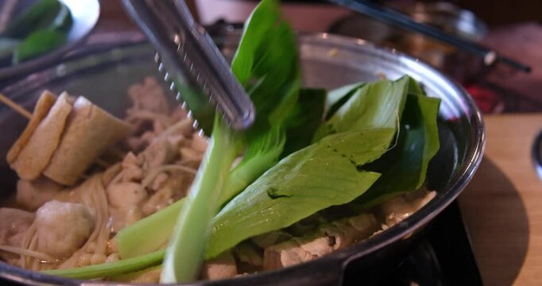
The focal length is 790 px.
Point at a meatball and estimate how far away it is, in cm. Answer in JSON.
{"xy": [63, 228], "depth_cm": 43.8}
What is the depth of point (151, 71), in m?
0.596
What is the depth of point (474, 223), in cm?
47.9
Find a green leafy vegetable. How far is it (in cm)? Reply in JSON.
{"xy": [300, 187], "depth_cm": 40.6}
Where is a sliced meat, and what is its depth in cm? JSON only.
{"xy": [319, 241], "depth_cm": 40.9}
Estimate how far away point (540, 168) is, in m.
0.513
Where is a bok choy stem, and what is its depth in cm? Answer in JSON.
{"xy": [199, 207], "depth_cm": 40.8}
